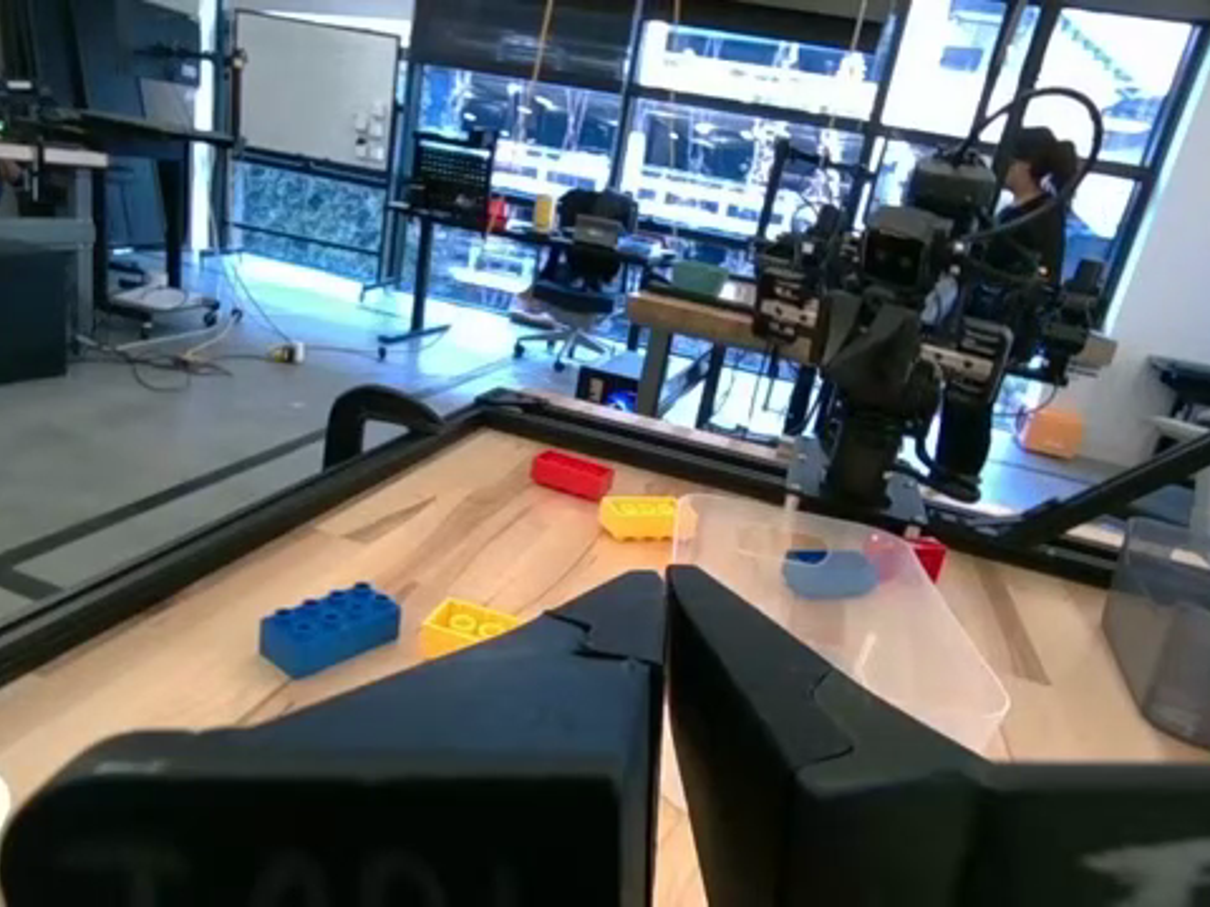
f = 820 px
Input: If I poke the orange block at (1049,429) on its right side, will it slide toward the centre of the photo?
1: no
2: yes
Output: 2
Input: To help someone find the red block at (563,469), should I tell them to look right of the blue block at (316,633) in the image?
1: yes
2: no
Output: 1
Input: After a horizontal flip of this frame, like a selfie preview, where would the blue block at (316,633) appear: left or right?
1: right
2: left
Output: 1
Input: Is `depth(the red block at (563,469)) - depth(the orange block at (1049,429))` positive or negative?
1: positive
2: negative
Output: 2
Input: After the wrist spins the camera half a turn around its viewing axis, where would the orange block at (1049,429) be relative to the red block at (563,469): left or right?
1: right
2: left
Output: 2
